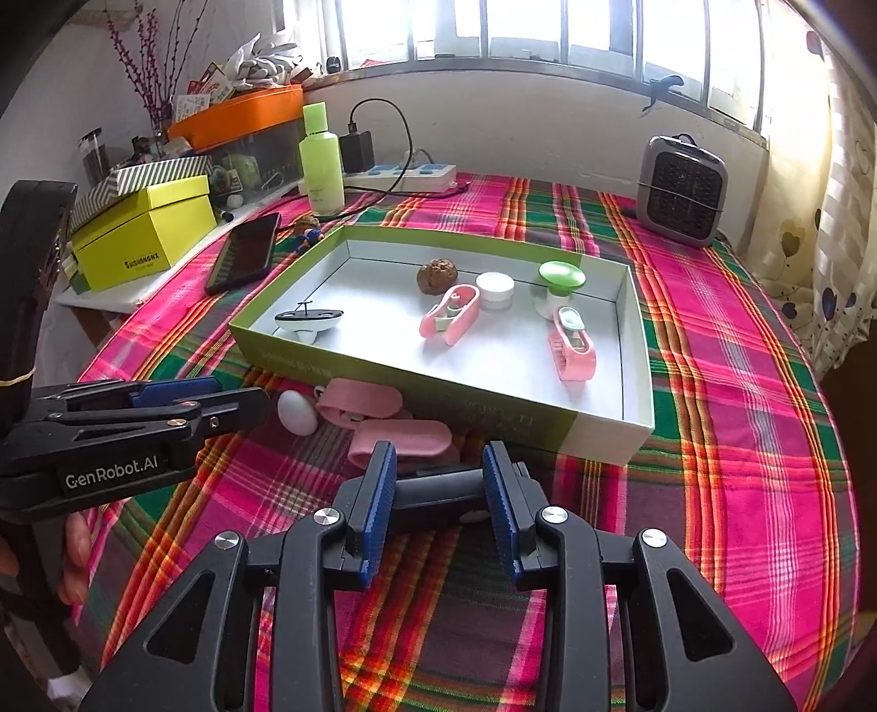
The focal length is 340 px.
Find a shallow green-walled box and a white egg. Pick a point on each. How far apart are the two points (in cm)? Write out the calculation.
Shallow green-walled box: pixel (340, 372), depth ≈ 16.9 cm
White egg: pixel (297, 413), depth ≈ 15.8 cm
Difference across the image ≈ 2.8 cm
Depth difference = 16.9 − 15.8 = 1.1 cm
Distance = √(difference across the image² + depth difference²) = √(2.8² + 1.1²) = 3.0 cm
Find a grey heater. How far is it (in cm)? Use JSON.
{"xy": [682, 189], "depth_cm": 28.3}
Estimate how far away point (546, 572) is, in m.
0.065
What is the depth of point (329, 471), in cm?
15.7
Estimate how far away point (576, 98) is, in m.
0.405
